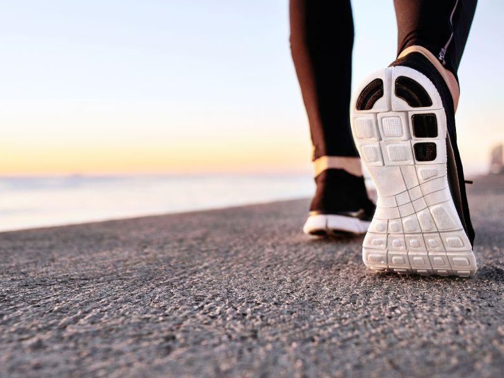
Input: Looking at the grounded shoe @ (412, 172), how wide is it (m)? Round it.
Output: 0.09 meters, roughly.
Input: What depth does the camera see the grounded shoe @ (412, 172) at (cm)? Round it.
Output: It's roughly 63 centimeters from the lens.
